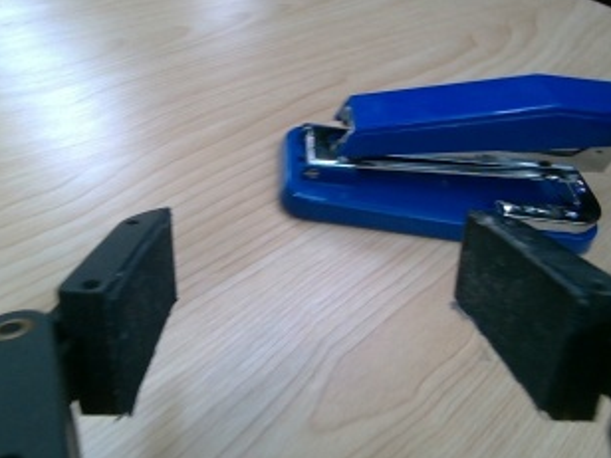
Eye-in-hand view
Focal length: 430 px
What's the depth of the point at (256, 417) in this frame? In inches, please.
Approx. 4.7 inches
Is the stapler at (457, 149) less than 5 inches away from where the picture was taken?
No
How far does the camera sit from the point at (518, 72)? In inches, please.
Approx. 11.7 inches
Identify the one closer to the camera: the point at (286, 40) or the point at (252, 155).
The point at (252, 155)
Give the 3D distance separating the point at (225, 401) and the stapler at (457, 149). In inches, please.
Approx. 4.6 inches
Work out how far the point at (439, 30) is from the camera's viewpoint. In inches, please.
Approx. 12.8 inches
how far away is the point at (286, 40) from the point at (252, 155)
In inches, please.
Approx. 4.7 inches
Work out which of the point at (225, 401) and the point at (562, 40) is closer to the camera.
The point at (225, 401)
